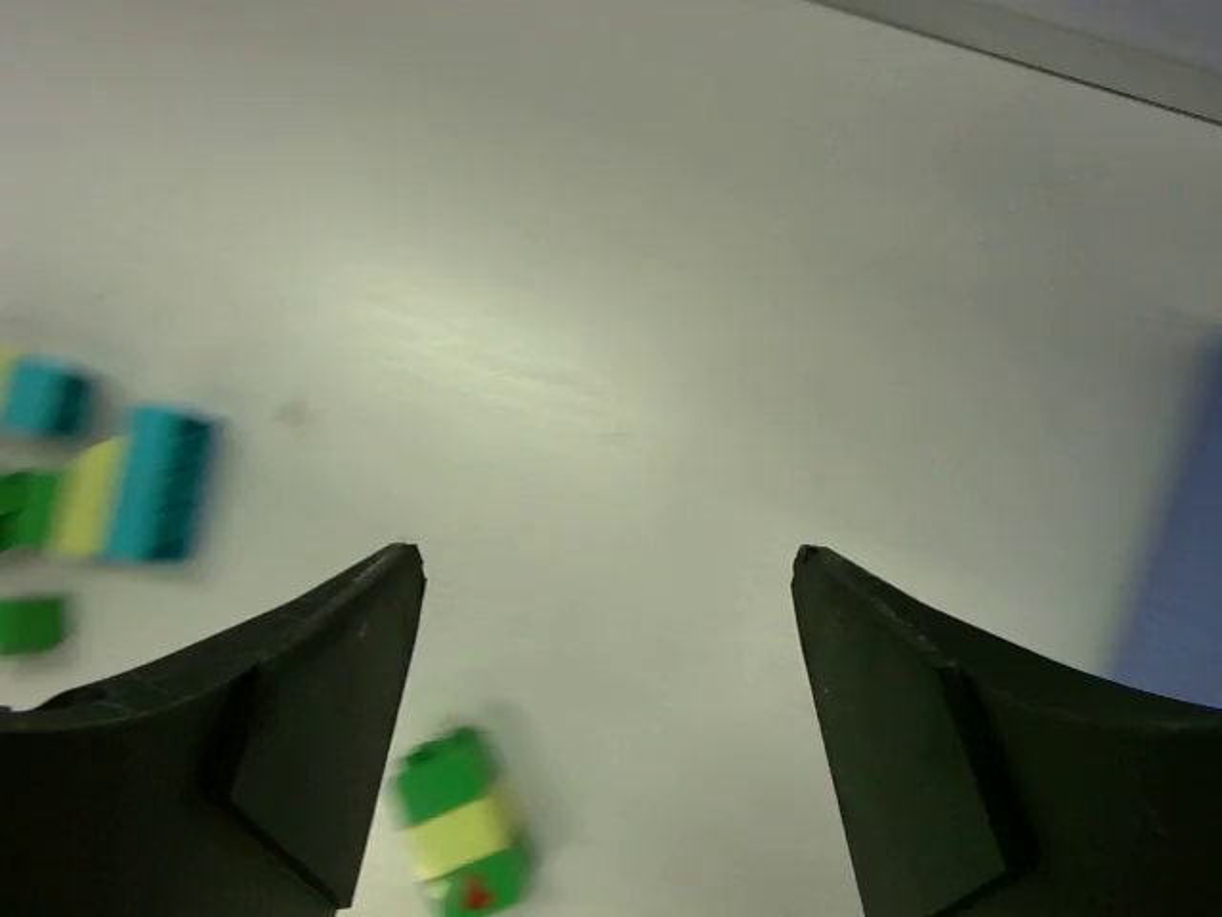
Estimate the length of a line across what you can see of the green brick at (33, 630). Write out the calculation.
Real span: about 2.3 cm
Edges: (33, 597), (33, 652)
Span in pixels = 652 - 597 = 55 px
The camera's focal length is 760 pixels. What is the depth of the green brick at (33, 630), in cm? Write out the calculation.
Distance from the camera = focal length * real span / span in pixels = 760 * 2.3 / 55 = 31.8 cm
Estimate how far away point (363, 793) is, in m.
0.117
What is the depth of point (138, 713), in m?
0.068
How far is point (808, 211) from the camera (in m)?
0.318
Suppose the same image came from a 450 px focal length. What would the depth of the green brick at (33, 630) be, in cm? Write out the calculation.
Distance from the camera = focal length * real span / span in pixels = 450 * 2.3 / 55 = 18.8 cm
